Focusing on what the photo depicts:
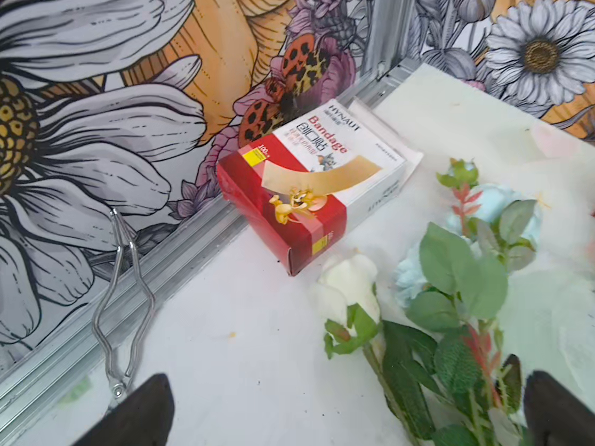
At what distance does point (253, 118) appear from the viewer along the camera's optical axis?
33.8cm

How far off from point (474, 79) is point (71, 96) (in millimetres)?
427

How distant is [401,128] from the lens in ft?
1.328

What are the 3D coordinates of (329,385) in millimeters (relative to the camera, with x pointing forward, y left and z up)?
(255, -24, -104)

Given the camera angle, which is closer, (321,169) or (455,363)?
(455,363)

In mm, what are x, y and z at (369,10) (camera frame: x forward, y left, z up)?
(380, -82, 225)

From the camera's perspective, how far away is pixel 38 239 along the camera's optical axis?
25.6 centimetres

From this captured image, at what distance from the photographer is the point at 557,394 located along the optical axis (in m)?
0.079

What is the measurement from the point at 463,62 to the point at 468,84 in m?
0.029

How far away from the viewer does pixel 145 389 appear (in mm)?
96

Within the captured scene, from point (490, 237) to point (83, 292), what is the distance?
0.999 ft

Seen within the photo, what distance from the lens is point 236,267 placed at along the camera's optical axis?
1.025 ft

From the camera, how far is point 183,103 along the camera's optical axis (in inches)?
10.90

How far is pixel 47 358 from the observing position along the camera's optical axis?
29.8 cm

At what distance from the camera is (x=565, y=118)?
0.379m

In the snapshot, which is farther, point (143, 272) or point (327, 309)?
point (143, 272)

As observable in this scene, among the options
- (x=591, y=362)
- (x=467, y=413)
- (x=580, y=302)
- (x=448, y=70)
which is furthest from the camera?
(x=448, y=70)

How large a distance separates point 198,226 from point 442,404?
0.775 feet

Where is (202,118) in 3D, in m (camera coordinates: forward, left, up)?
(0.297, 0.073, 0.079)

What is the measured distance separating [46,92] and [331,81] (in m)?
0.272

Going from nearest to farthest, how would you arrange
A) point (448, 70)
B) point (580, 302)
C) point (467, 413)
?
point (467, 413), point (580, 302), point (448, 70)

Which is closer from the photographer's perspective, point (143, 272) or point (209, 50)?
point (209, 50)

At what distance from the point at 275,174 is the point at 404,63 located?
295 mm
